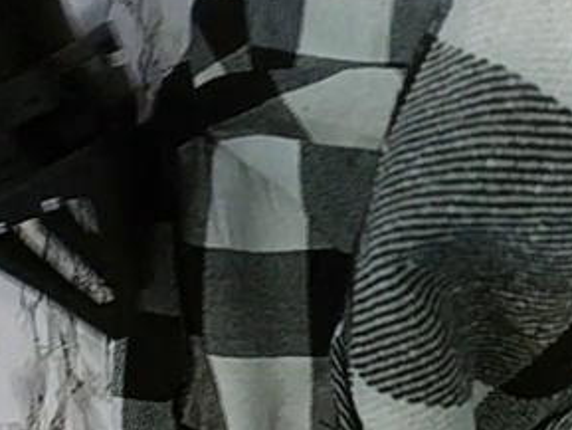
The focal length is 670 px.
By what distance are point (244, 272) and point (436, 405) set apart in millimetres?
170

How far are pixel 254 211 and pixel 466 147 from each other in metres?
0.174

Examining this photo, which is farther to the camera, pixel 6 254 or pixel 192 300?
pixel 192 300

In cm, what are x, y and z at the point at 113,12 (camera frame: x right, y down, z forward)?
(-8.5, -9.4, 30.5)

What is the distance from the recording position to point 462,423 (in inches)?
3.09

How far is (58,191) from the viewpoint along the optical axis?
203 millimetres

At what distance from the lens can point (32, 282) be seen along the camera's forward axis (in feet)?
0.727

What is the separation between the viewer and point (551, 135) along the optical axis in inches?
2.65

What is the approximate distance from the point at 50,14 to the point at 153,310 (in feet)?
0.381

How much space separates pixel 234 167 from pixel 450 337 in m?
0.177

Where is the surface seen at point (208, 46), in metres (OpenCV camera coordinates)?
(-0.032, -0.066, 0.260)

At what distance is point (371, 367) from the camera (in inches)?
3.07

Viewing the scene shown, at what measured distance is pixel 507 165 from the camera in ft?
0.232

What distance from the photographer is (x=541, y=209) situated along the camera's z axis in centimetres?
7.0

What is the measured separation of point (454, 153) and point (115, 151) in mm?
155

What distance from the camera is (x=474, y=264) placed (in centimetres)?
7.5

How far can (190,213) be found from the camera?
255 millimetres

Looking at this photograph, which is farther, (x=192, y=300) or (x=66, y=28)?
(x=192, y=300)

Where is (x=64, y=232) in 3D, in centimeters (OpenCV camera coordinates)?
(-7.7, 0.7, 22.5)

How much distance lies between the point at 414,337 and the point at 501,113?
2.8cm
